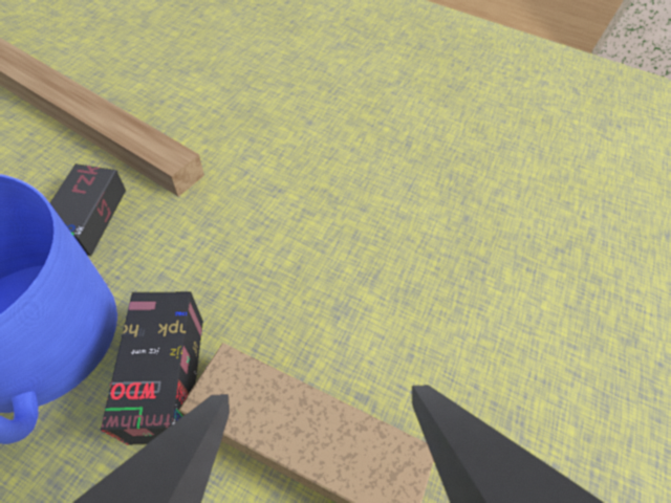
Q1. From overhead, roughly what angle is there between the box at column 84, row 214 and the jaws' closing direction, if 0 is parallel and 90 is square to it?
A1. 80 degrees

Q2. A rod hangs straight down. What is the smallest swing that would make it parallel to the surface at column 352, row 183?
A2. 90 degrees

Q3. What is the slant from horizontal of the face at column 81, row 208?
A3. 0 degrees

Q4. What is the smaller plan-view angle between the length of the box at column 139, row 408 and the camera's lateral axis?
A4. 87 degrees

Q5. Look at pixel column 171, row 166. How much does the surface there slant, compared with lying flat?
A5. 0 degrees

